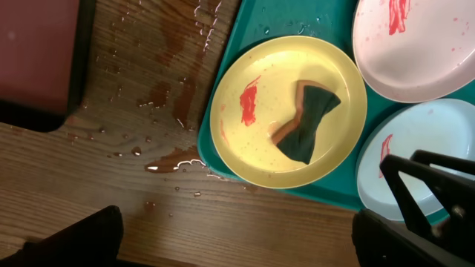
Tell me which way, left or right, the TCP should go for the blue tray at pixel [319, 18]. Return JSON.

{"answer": "right"}

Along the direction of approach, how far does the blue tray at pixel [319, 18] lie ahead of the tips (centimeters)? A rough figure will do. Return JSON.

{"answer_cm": 22}

